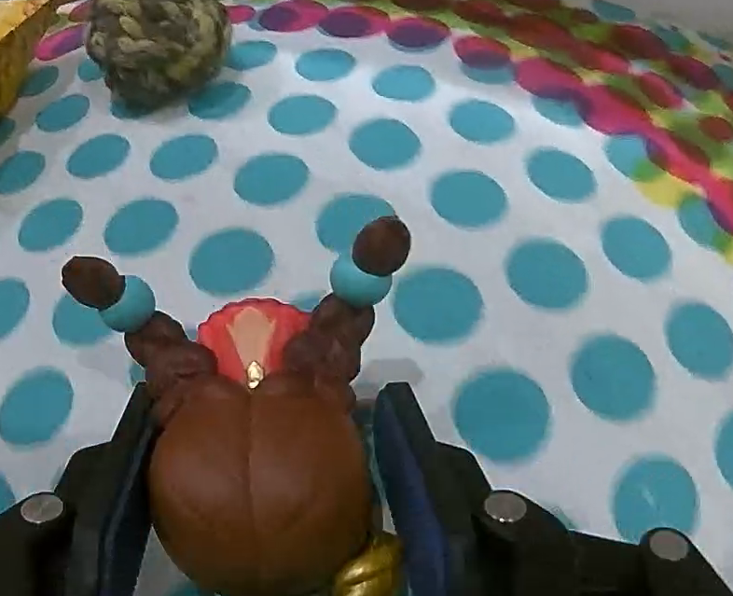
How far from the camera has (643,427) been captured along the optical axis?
0.128 m

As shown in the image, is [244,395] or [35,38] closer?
[244,395]

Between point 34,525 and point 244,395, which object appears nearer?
point 34,525

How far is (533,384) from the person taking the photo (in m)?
0.136

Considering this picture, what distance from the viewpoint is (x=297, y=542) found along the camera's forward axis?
0.265 ft

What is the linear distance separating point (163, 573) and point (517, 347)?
99 millimetres

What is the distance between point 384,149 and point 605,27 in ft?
0.474

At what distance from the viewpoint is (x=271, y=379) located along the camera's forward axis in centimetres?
9.8

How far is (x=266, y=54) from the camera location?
221 millimetres

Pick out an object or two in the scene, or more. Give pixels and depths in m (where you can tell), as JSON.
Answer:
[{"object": "rope ball", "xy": [159, 34]}, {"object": "dotted cloth", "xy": [508, 179], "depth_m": 0.176}]

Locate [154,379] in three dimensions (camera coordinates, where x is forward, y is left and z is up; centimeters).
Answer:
(10.1, 3.9, -1.6)

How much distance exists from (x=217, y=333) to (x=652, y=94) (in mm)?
196

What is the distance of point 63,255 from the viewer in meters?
0.161

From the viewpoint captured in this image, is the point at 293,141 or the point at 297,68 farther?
the point at 297,68

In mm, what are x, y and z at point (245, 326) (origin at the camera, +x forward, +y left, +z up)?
(110, 23, -6)

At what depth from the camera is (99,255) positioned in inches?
6.33

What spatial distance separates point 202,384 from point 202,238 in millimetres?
77

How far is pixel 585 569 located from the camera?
7.4cm
